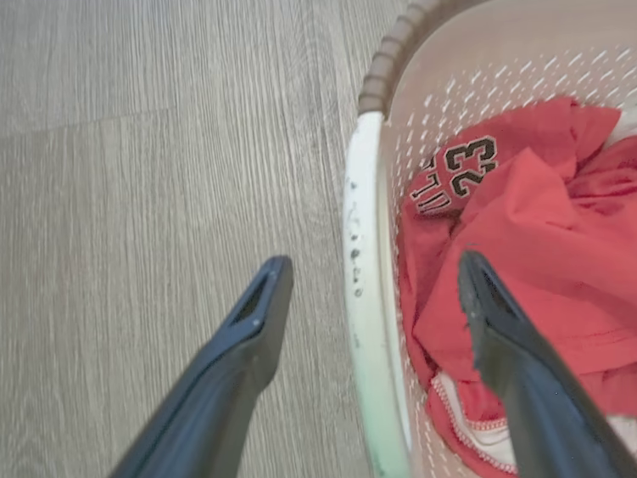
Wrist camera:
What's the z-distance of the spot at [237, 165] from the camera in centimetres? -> 31.8cm
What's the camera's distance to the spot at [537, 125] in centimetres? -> 21.9cm
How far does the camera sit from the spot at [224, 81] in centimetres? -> 33.6cm
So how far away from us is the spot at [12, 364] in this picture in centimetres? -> 30.8cm
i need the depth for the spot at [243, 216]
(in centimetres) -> 30.8cm
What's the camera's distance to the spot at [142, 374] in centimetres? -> 29.3cm
